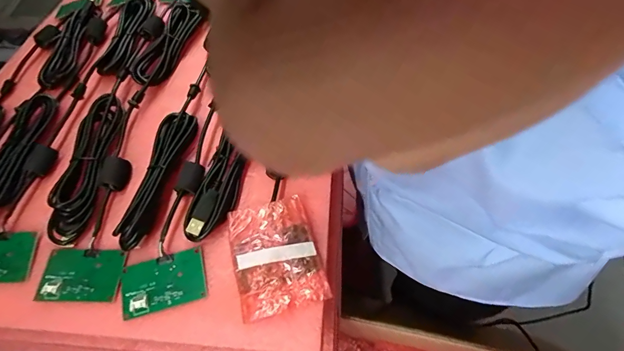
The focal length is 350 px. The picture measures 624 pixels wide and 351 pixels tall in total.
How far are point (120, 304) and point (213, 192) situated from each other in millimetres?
121

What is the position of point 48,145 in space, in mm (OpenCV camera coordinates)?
(-272, -31, 365)

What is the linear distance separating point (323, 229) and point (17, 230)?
284mm

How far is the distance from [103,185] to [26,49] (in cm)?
27.5

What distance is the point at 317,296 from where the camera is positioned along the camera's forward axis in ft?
0.950

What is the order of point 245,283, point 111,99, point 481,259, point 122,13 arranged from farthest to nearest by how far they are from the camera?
point 122,13 > point 111,99 > point 481,259 > point 245,283

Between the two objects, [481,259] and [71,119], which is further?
[71,119]

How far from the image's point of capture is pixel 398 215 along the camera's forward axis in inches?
15.19

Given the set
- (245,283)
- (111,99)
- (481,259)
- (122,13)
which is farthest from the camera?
(122,13)

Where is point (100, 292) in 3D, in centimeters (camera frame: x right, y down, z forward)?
(-18.0, 10.0, 30.2)

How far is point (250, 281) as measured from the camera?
0.294m

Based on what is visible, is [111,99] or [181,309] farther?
[111,99]

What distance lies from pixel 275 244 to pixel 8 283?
237 millimetres

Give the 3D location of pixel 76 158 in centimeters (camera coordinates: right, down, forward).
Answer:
(-23.2, -1.7, 34.9)

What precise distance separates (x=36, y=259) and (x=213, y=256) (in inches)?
6.22

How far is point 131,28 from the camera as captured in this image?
0.459 metres

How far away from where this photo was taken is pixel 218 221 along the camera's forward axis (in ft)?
1.048

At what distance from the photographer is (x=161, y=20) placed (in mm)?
476

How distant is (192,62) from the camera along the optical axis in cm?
44.1

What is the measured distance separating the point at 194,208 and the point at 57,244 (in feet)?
0.416

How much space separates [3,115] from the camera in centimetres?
39.4

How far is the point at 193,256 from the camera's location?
314mm

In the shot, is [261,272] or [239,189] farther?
[239,189]
